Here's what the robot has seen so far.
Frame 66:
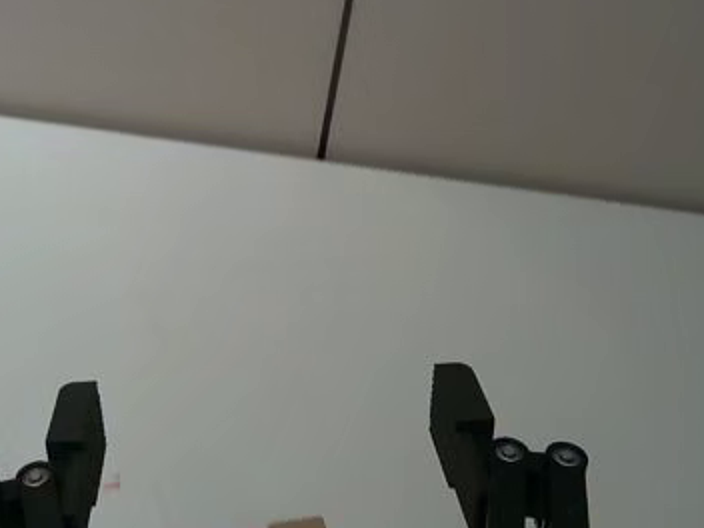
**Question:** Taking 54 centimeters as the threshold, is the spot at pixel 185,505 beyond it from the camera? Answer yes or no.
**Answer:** no

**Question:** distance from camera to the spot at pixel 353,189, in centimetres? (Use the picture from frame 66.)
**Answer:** ~45.0 centimeters

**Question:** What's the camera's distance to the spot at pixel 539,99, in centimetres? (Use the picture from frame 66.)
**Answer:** ~46.4 centimeters

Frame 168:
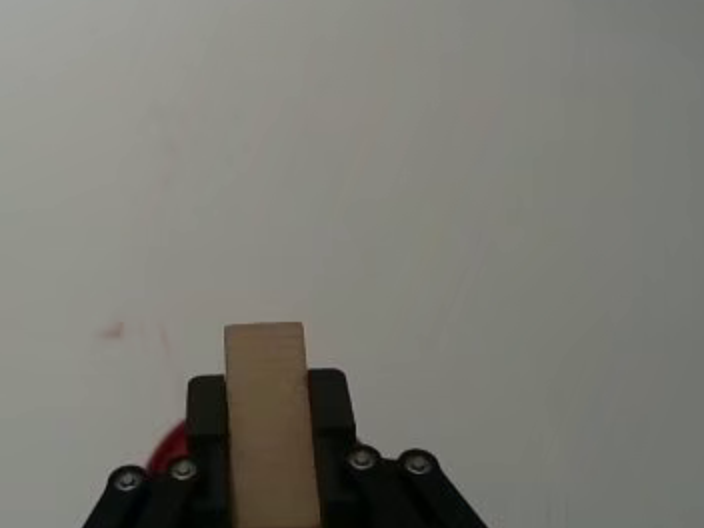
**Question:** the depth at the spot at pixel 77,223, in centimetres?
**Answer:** ~25.9 centimeters

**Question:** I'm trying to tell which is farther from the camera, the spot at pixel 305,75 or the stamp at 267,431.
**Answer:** the spot at pixel 305,75

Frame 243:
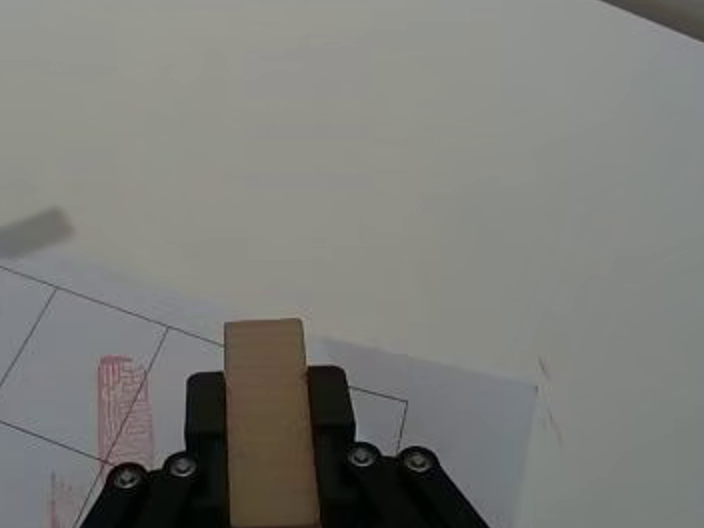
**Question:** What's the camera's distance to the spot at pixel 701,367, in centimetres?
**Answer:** ~22.8 centimeters

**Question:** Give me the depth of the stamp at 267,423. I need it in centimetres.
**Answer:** ~15.8 centimeters

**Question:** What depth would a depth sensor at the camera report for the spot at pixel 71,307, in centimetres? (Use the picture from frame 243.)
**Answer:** ~20.2 centimeters

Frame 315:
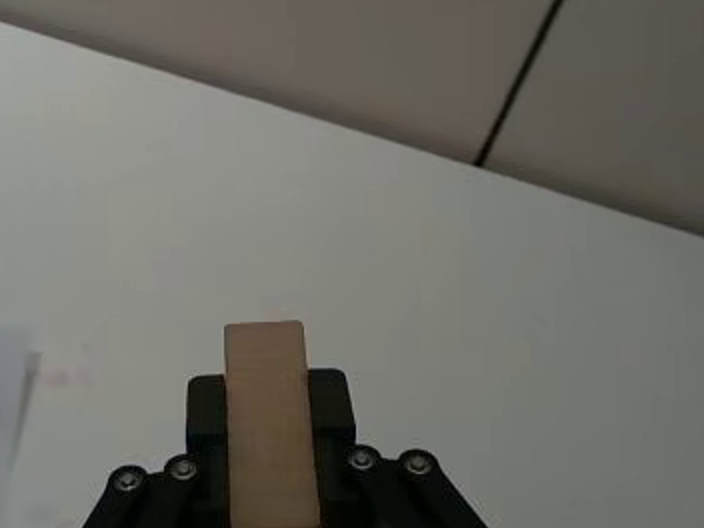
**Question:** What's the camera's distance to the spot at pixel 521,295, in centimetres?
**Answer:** ~37.2 centimeters

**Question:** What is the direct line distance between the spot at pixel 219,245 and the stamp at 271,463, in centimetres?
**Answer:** ~19.4 centimeters

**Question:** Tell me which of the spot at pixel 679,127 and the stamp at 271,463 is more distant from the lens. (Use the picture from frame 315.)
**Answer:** the spot at pixel 679,127

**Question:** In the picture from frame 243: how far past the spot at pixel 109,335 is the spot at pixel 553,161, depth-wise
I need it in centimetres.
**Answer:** ~5.1 centimeters

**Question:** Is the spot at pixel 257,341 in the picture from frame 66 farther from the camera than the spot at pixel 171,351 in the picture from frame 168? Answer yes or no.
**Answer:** yes

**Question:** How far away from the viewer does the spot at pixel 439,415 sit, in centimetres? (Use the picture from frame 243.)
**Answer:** ~20.7 centimeters

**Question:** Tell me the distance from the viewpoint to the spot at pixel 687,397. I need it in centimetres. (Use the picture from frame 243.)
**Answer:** ~22.3 centimeters

